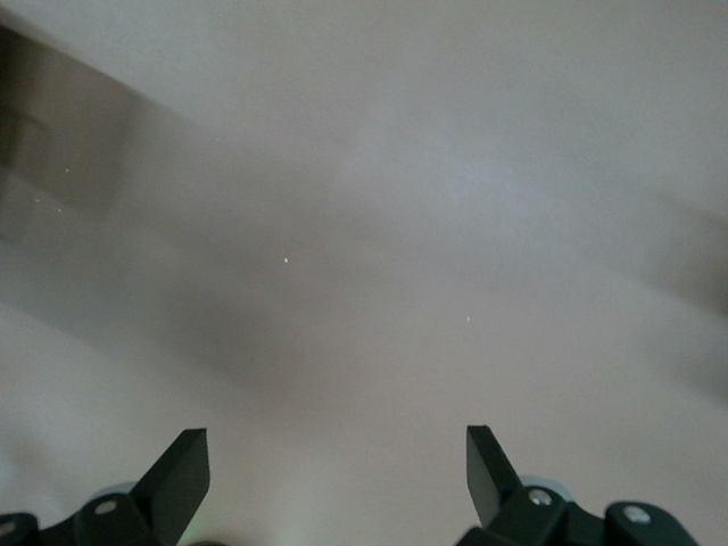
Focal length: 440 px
- closer: pixel (185, 515) or pixel (29, 370): pixel (185, 515)
- distance from pixel (257, 280) to pixel (29, 370): 380 millimetres
- range to pixel (130, 319): 606 millimetres
- pixel (90, 292) depth estimate: 604 millimetres
